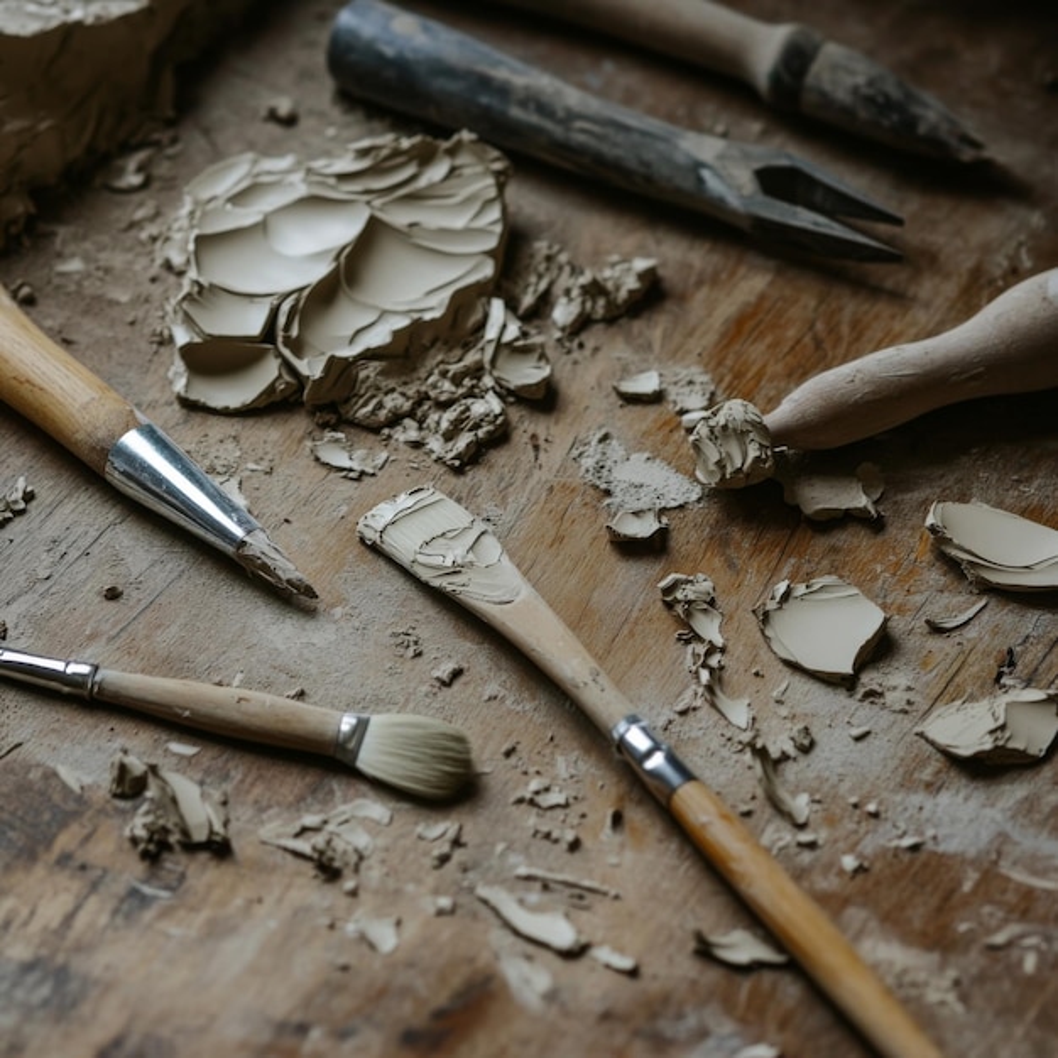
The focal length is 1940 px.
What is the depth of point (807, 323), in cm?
48.6
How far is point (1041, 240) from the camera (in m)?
0.504
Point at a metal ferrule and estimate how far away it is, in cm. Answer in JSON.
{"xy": [176, 487], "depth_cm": 43.5}
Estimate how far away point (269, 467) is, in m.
0.455
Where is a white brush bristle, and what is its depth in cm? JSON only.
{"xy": [416, 754], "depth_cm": 39.8}
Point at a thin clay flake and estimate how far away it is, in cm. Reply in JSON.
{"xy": [822, 626], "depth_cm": 42.2}
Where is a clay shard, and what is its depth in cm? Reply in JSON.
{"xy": [335, 259], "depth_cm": 47.3}
